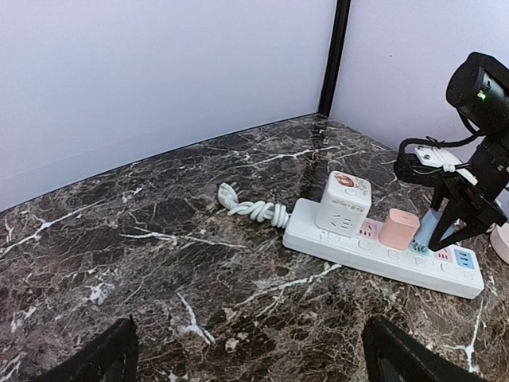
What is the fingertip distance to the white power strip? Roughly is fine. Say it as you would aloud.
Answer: Three hundred thirty-three millimetres
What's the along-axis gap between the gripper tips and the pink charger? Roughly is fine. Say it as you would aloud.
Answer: One hundred ninety-two millimetres
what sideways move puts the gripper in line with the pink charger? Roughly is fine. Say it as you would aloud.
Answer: Right: one hundred eighty-four millimetres
